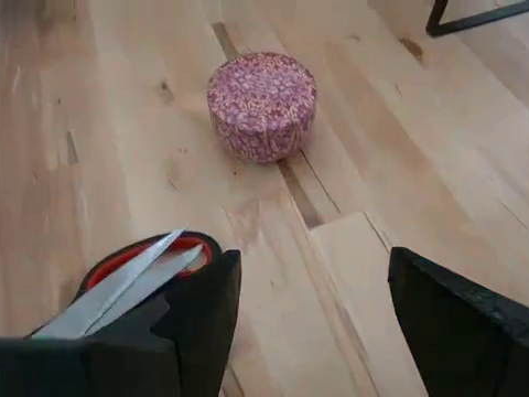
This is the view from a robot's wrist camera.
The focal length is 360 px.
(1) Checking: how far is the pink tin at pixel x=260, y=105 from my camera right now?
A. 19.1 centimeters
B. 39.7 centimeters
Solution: A.
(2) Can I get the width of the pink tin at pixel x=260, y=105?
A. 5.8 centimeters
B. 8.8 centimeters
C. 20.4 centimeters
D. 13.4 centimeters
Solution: A.
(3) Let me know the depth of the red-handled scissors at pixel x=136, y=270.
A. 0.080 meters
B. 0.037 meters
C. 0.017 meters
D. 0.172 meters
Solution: D.
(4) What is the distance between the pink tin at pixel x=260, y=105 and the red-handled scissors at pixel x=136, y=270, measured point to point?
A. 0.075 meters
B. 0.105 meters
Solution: B.
